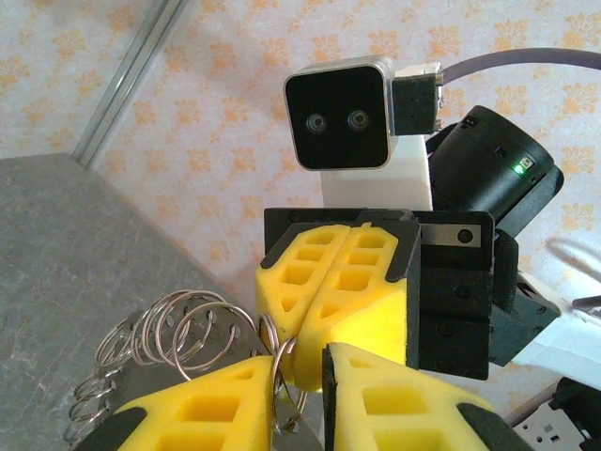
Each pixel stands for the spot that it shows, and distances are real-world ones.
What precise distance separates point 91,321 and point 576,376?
53.7 centimetres

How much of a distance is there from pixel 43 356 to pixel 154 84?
509mm

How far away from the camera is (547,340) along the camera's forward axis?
262 millimetres

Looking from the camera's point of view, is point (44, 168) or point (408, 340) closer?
point (408, 340)

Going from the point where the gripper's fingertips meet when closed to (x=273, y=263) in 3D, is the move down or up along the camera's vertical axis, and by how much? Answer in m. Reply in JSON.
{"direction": "up", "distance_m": 0.022}

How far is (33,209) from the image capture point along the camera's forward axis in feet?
1.872

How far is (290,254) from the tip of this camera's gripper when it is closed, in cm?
4.4

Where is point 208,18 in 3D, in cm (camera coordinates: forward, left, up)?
(65.0, 15.4, 36.9)

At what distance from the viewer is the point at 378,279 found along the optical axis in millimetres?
108

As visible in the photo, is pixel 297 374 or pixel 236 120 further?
pixel 236 120

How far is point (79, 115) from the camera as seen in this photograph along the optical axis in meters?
0.688

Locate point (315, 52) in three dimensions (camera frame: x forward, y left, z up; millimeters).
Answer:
(628, -34, 297)

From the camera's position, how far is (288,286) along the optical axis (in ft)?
0.370

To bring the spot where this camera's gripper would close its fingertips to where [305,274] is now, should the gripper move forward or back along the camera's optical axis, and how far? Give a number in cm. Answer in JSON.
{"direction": "forward", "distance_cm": 2.7}

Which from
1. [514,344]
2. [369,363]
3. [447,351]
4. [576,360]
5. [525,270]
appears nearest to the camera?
[369,363]

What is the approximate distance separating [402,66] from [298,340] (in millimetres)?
614

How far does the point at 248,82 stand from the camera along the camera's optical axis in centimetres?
66.6

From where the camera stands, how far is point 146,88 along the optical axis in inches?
28.01

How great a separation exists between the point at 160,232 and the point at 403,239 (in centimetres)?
72.9

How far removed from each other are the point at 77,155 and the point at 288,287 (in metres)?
0.792

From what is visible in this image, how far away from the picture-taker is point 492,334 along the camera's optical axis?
9.11 inches

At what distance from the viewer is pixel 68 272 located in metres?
0.529

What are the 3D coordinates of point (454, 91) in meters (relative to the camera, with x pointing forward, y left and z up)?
(0.597, -0.257, 0.219)

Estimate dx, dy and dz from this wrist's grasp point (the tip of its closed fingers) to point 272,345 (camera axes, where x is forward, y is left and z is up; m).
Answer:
(0.003, 0.007, 0.004)

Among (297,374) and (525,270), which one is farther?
(525,270)

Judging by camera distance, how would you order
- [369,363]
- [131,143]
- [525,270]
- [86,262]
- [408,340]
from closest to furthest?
[369,363], [408,340], [86,262], [525,270], [131,143]

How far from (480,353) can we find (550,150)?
1.906 feet
